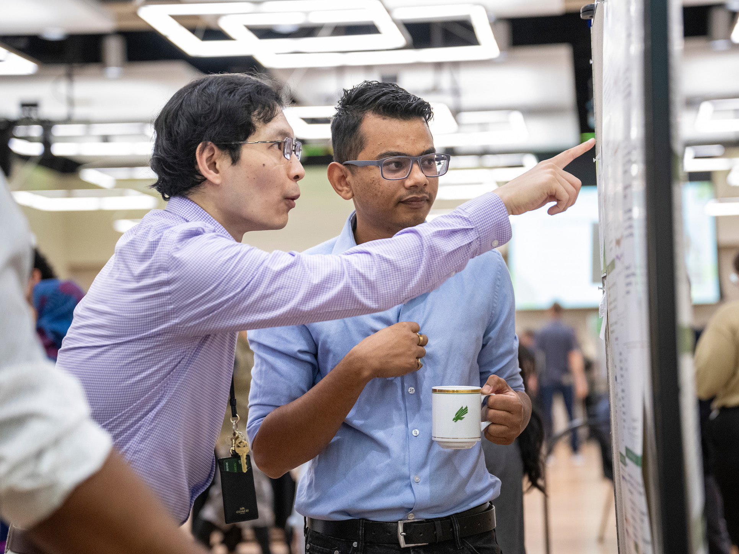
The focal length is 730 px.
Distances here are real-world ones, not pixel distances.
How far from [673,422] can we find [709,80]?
27.1ft

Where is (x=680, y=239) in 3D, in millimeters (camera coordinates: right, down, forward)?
(283, -34, 661)

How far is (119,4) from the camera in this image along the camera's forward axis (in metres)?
5.38

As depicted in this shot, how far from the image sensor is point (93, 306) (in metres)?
1.16

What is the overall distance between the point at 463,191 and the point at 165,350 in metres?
8.92

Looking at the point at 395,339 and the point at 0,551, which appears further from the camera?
the point at 0,551

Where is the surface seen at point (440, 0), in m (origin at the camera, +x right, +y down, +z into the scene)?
(0.41, -1.61, 4.23)

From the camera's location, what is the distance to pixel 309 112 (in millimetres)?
5996

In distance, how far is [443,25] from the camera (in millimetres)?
7062

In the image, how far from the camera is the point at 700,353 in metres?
3.43

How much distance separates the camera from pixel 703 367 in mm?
3343

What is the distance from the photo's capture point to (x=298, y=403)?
1328mm

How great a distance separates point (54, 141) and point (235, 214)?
747cm

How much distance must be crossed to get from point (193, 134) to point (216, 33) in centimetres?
591

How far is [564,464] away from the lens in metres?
9.43

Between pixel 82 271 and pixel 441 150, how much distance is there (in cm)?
861

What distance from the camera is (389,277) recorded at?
1141 millimetres

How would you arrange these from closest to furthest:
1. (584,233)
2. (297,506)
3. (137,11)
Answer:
(297,506) → (137,11) → (584,233)

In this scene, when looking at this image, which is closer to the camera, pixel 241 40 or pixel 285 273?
pixel 285 273

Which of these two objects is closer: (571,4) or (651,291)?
(651,291)

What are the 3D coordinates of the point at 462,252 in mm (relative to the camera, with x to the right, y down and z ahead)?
(150, -40, 1169)

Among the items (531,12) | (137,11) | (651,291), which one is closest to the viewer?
(651,291)

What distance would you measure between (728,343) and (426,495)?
257cm
